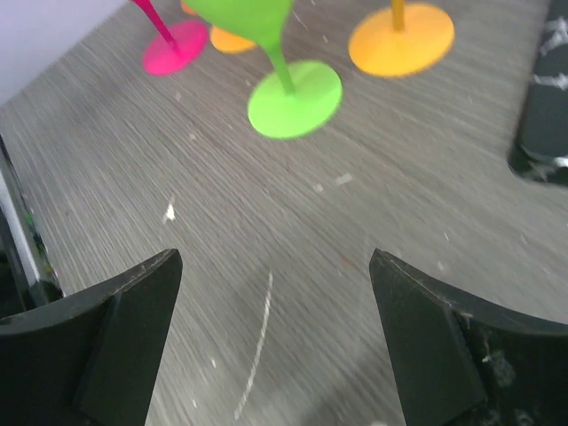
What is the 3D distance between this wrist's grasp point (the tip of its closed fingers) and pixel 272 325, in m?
0.06

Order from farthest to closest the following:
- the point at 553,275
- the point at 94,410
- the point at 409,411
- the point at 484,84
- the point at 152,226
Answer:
the point at 152,226, the point at 484,84, the point at 553,275, the point at 409,411, the point at 94,410

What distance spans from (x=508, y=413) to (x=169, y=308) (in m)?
0.11

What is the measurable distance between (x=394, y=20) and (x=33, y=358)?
282 mm

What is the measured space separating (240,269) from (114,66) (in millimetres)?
296

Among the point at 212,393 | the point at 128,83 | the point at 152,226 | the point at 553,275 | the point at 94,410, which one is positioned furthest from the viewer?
the point at 128,83

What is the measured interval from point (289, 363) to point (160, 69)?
0.30 metres

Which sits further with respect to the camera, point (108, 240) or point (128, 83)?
point (128, 83)

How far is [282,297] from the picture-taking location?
202mm

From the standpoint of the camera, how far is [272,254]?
0.709ft

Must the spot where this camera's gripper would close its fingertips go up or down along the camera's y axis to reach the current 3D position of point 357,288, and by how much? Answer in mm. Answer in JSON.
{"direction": "down", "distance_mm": 21}

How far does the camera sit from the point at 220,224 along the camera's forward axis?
0.24 metres

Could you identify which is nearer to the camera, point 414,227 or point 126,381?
point 126,381

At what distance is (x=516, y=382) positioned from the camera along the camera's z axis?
6.0 centimetres

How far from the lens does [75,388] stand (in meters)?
0.07

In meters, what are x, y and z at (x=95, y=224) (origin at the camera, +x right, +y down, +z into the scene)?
(-0.148, 0.006, 0.278)

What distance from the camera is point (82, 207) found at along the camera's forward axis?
292mm

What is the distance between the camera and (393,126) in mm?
228

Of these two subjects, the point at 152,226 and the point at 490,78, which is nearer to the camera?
the point at 490,78

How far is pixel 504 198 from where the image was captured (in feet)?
0.61

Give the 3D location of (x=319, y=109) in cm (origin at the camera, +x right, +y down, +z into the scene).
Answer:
(3.0, -7.8, 25.3)

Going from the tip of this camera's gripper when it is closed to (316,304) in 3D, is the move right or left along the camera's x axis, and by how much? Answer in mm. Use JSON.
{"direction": "right", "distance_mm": 23}

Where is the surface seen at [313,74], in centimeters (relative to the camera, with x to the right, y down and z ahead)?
(2.7, -11.1, 27.1)

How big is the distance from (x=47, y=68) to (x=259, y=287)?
415mm

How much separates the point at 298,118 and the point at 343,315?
144 mm

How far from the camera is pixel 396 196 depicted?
20.6 centimetres

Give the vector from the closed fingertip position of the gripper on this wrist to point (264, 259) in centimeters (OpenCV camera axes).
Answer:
(-0.7, 0.9, 6.7)
